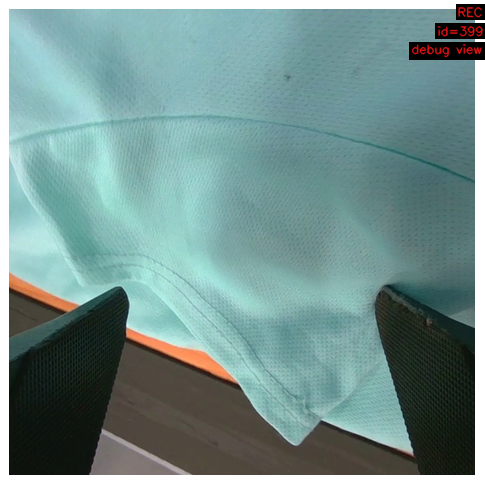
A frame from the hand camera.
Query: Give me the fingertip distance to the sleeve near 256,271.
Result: 1.2 cm
